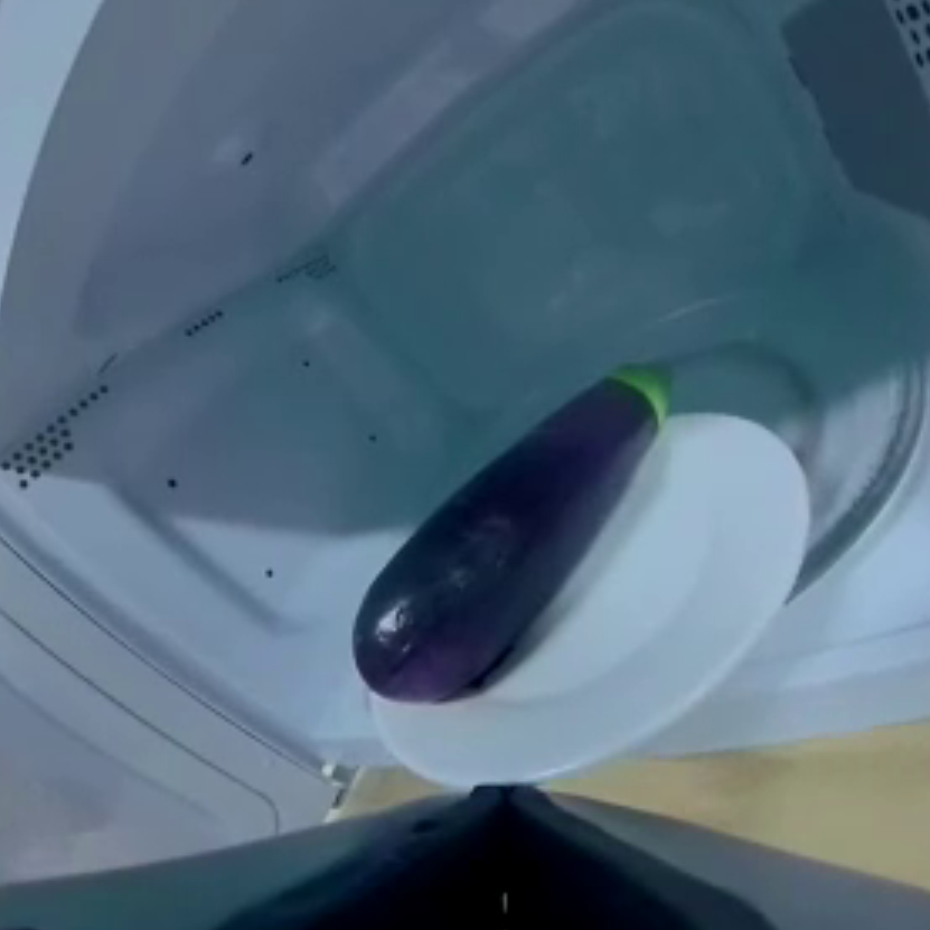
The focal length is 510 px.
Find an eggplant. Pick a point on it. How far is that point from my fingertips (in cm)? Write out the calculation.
Where the fingertips would meet: pixel (475, 771), depth: about 10.7 cm
Eggplant: pixel (491, 559), depth: about 13.7 cm
Forward = object depth - fingertip depth = 13.7 - 10.7 = 3.0 cm
Right of the fingertips: about 0.3 cm
Down from the fingertips: about -4.6 cm
Total distance = sqrt(forward^2 + right^2 + down^2) = sqrt(3.0^2 + 0.3^2 + (-4.6)^2) = 5.5 cm
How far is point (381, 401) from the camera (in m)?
0.330
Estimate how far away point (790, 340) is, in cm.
20.1
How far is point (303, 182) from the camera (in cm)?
20.5
